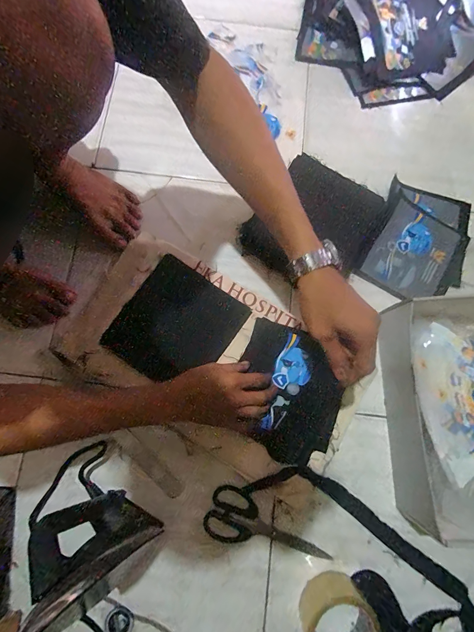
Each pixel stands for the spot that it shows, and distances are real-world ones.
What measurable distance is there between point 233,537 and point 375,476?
232 mm

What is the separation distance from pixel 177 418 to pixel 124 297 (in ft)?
0.715

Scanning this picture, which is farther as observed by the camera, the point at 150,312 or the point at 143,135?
the point at 143,135

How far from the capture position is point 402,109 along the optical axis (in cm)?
60.4

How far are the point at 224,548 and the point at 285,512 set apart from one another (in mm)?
102

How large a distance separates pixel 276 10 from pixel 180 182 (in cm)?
47.0

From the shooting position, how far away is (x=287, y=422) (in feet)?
1.526

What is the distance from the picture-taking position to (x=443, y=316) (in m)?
0.487

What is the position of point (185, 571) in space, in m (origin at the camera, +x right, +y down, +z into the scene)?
(-0.074, 0.365, 0.433)

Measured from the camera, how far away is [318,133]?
0.608 m

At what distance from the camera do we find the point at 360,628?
0.421 metres

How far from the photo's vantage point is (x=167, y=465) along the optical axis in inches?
18.06

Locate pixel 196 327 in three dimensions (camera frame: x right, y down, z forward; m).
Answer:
(-0.068, 0.020, 0.510)

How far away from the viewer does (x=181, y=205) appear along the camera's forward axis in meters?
0.561

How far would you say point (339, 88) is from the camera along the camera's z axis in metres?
0.618

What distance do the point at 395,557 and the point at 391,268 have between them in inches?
17.70

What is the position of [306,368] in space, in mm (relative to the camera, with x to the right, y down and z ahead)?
(110, 84, 479)

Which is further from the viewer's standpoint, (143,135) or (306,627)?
(143,135)

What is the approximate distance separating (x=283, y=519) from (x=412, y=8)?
95.7cm

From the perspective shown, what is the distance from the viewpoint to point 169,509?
447 mm

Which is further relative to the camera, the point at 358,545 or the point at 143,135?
the point at 143,135
